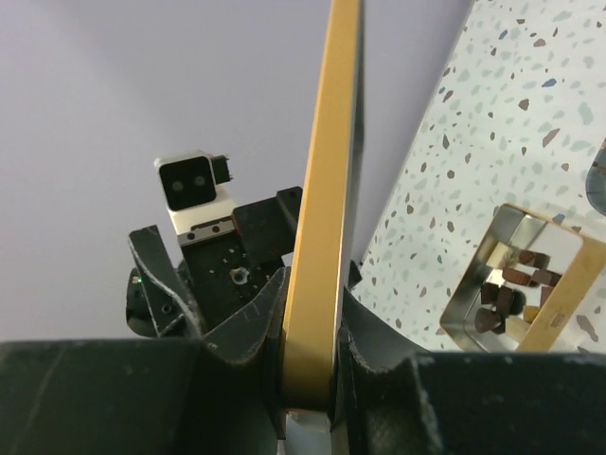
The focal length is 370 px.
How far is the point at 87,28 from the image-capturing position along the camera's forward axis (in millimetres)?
549

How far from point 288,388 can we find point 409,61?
75.6cm

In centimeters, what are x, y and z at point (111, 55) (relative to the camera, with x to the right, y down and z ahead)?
(-30.9, -27.5, 57.1)

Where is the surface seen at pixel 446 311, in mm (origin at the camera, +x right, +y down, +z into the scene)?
(187, 107, 510)

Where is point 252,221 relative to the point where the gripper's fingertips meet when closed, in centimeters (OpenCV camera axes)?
(-4.5, -2.7, 14.9)

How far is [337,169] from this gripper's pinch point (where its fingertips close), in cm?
5.5

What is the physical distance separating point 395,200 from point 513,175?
26.2 cm

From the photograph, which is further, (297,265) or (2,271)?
(2,271)

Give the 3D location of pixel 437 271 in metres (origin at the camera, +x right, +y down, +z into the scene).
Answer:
(0.207, 0.062, 0.604)

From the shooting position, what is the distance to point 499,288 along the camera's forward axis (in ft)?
1.56

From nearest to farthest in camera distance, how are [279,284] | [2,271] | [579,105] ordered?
[279,284], [579,105], [2,271]

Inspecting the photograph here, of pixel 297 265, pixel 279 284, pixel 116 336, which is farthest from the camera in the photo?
pixel 116 336

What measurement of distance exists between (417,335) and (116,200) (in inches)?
22.33

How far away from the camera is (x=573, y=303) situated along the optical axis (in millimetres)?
401

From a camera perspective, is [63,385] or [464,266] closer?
[63,385]

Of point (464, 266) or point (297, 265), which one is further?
point (464, 266)

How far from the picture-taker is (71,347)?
0.03 metres

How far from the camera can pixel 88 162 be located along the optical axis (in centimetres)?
61.9

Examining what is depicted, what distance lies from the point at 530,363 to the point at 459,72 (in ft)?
2.39

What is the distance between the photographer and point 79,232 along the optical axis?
0.66 metres

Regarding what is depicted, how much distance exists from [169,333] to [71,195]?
51.8 centimetres

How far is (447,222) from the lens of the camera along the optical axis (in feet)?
1.99

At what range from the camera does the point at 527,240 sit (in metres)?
0.47

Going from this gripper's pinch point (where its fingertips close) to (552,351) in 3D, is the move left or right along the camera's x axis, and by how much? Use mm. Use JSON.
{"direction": "right", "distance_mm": 23}

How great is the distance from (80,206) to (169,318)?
510mm

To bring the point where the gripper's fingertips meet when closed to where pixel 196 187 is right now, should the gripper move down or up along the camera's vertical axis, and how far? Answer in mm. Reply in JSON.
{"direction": "up", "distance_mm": 55}

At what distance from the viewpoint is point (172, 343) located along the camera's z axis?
3.4 centimetres
